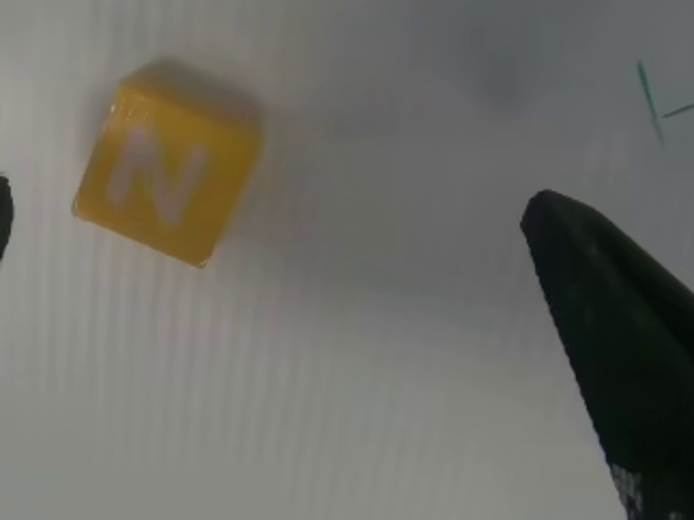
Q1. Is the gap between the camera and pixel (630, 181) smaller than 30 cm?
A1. Yes.

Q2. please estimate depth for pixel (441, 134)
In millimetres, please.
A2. 145 mm.

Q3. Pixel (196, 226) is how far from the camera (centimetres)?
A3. 13.3 cm.

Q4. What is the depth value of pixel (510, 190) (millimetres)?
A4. 151 mm.

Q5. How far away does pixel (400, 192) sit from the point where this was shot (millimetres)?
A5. 149 mm.

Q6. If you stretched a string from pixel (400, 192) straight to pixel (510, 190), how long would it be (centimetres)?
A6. 2.2 cm.

